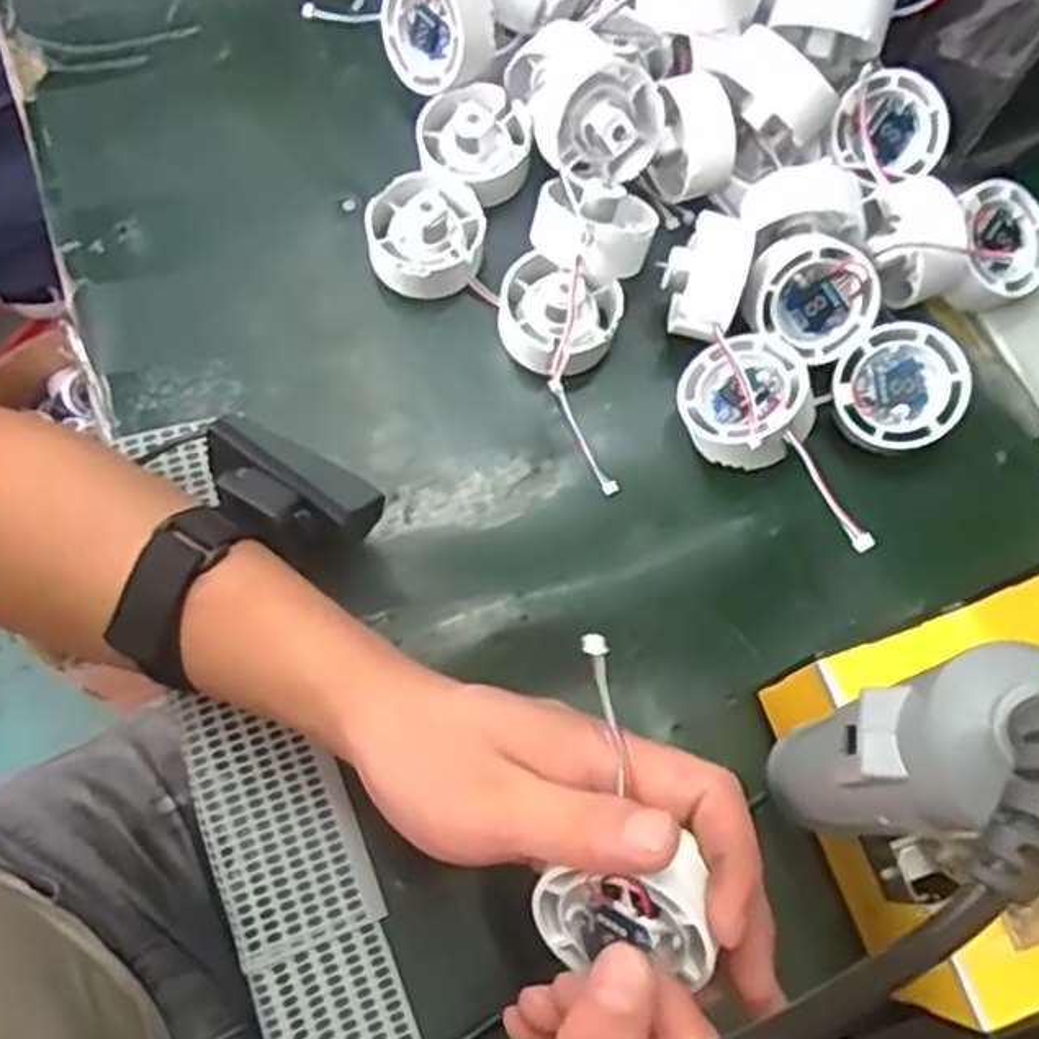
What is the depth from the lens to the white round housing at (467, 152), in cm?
46.4
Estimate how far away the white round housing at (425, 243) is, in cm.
45.5
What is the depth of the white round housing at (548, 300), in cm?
44.0
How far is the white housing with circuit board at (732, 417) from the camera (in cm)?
42.4
